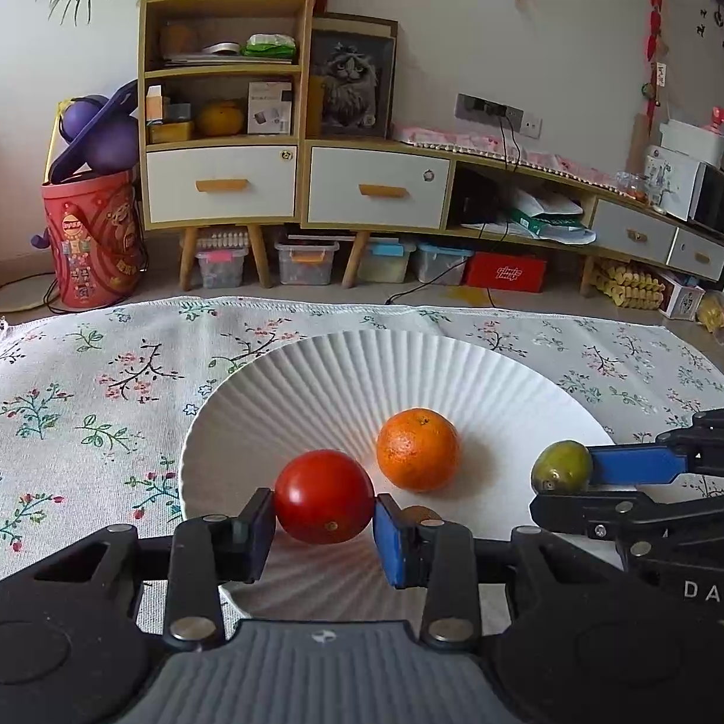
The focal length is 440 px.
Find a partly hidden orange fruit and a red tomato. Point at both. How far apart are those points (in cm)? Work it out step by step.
Partly hidden orange fruit: at (416, 445), depth: about 19.5 cm
Red tomato: at (324, 498), depth: about 14.0 cm
Offset across the image: about 4.3 cm
Depth offset = 19.5 - 14.0 = 5.5 cm
Distance = sqrt(offset across the image^2 + depth offset^2) = sqrt(4.3^2 + 5.5^2) = 7.0 cm
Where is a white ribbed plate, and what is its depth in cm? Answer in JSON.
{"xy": [324, 392], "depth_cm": 23.7}
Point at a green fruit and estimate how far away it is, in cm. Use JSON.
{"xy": [563, 466], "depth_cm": 16.0}
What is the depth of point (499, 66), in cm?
101.9
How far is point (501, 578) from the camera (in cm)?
9.0
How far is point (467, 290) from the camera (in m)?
1.247
